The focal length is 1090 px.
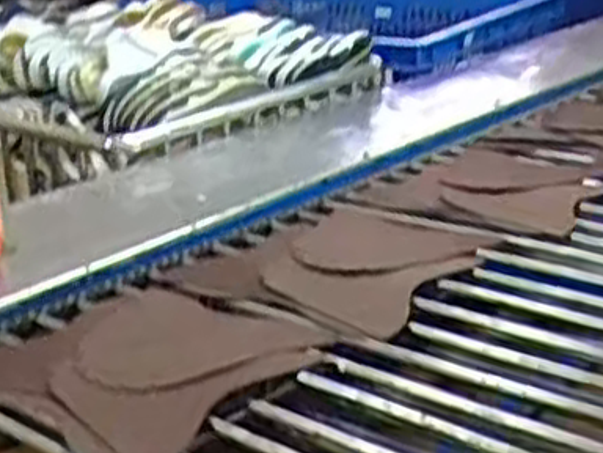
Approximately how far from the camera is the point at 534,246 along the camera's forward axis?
1.361 metres

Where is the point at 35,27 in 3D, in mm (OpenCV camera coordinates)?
(-536, -401, 2189)

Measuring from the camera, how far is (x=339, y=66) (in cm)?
211.3

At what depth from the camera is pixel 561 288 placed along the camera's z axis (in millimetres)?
1243

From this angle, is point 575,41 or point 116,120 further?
point 575,41

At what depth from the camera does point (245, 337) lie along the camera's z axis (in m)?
1.161

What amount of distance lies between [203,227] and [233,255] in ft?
0.291

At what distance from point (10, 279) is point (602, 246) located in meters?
0.766

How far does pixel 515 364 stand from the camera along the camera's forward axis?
1073mm

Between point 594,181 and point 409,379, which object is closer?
point 409,379

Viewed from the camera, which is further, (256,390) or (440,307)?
(440,307)

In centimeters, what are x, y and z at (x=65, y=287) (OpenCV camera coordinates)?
(-27.9, 7.1, 128.0)

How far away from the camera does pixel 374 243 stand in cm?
139.1

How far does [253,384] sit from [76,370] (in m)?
0.183

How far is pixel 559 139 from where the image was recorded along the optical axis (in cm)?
176.6

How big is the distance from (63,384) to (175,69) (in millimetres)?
965

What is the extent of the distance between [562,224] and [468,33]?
106.3cm

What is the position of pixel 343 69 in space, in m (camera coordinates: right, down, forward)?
(0.079, -0.300, 2.110)

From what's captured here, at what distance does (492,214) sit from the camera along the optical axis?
1.454 metres

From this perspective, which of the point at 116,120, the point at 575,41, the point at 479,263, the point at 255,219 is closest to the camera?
the point at 479,263

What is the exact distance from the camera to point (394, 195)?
1538 millimetres

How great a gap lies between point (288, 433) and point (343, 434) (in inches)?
1.87

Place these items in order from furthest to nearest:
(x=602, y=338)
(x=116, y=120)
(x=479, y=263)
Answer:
(x=116, y=120)
(x=479, y=263)
(x=602, y=338)
